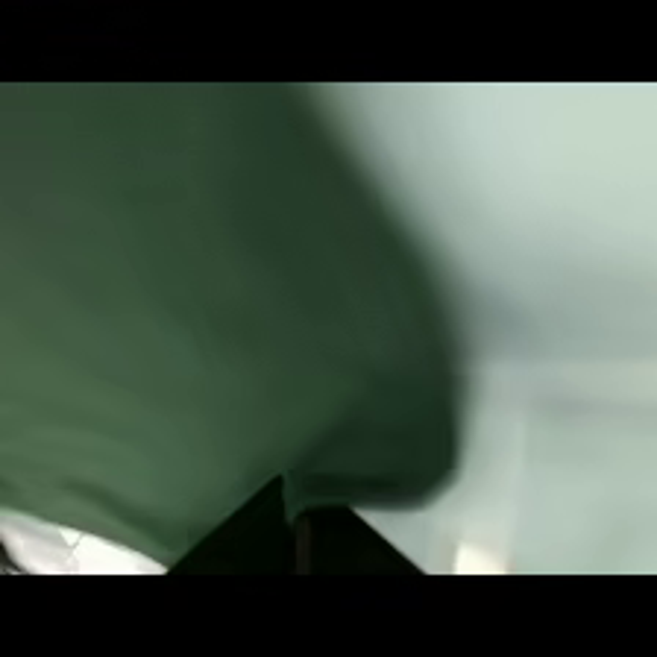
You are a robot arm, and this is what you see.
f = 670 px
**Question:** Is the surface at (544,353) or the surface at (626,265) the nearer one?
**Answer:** surface at (626,265)

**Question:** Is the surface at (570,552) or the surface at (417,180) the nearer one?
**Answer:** surface at (417,180)

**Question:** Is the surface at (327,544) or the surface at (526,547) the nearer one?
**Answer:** surface at (327,544)

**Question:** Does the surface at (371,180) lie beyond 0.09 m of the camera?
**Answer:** Yep

